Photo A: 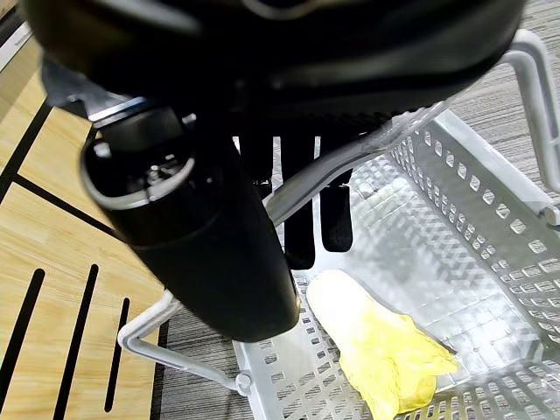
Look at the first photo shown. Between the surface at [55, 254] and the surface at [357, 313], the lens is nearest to the surface at [357, 313].
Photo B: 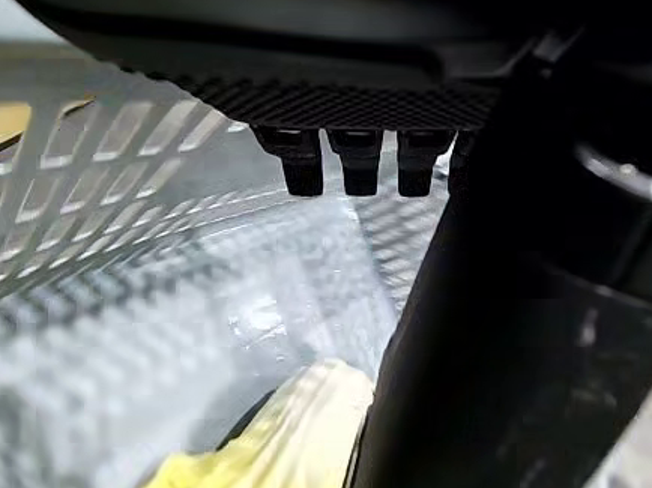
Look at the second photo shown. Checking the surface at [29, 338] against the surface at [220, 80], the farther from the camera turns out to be the surface at [29, 338].
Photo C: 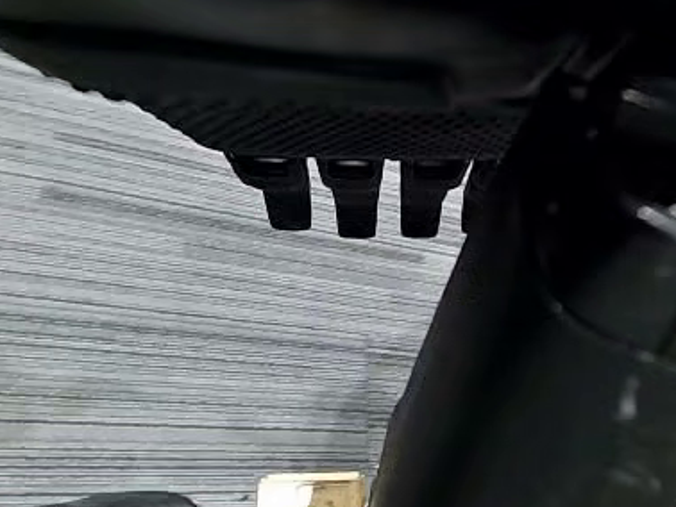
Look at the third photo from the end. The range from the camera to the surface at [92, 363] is 45.6 centimetres.
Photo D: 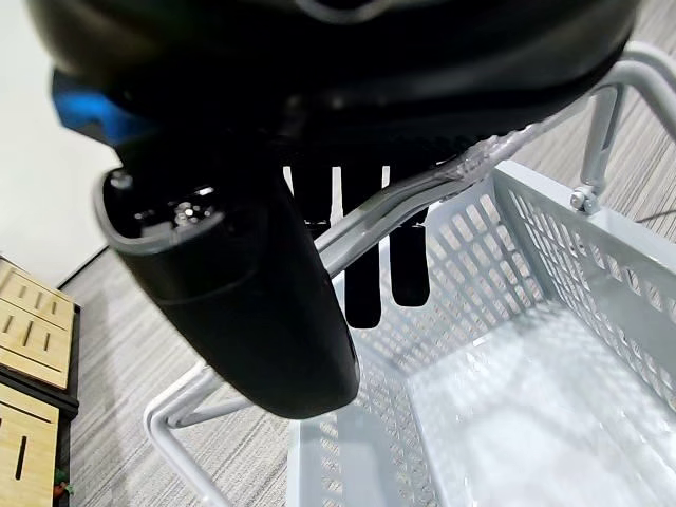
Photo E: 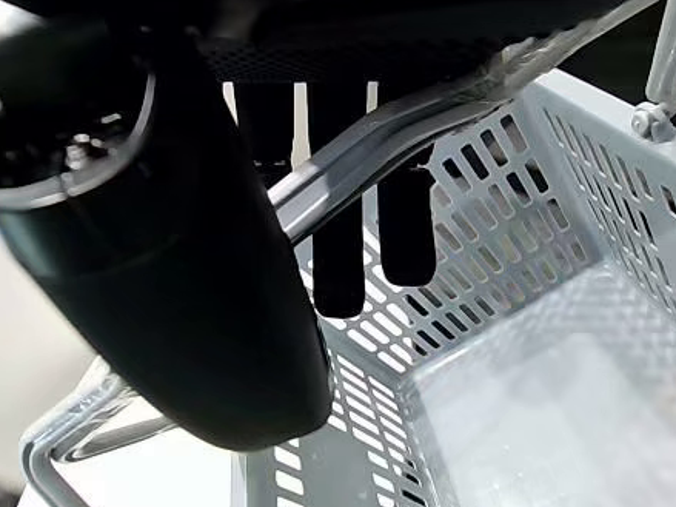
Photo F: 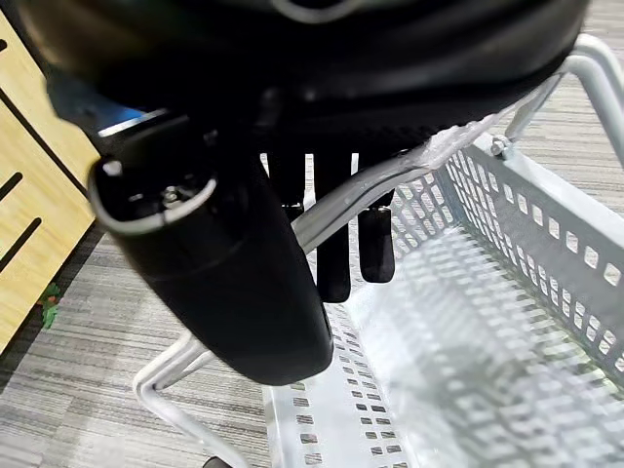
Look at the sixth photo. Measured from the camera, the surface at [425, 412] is 31.9 centimetres away.
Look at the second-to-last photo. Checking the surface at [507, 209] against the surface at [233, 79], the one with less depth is the surface at [233, 79].
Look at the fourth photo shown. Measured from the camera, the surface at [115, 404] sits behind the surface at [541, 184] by 115.0 centimetres.
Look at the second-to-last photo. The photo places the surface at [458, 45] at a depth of 7.0 centimetres.
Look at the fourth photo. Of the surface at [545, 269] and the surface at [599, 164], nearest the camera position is the surface at [599, 164].
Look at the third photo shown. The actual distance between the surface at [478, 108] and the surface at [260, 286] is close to 59.6 centimetres.
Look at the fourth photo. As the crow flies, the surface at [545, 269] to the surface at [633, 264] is 14.4 centimetres.
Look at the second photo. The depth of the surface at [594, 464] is 6.1 centimetres.
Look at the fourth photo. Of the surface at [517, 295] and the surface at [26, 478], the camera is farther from the surface at [26, 478].
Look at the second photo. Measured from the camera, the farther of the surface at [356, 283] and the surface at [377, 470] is the surface at [356, 283].
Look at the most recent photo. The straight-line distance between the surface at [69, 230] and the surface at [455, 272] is 86.2 centimetres.
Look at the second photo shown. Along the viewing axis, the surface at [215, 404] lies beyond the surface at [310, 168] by 15.3 centimetres.
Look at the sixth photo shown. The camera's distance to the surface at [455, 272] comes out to 37.5 centimetres.
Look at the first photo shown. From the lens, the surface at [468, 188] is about 24.3 centimetres away.
